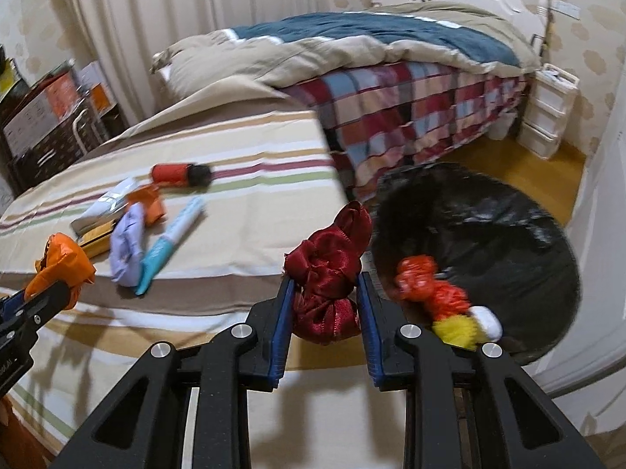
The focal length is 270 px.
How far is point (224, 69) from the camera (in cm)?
42.4
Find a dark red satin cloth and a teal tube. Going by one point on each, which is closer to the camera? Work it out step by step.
Dark red satin cloth: at (327, 276), depth ≈ 10.8 cm
Teal tube: at (168, 245), depth ≈ 18.0 cm
Compare the depths: 10.8 < 18.0
Closer: dark red satin cloth
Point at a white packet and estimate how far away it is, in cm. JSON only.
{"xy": [107, 206], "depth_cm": 19.6}
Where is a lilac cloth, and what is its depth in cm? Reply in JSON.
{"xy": [127, 245], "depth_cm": 16.0}
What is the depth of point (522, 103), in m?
1.278
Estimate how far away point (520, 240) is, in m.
0.298
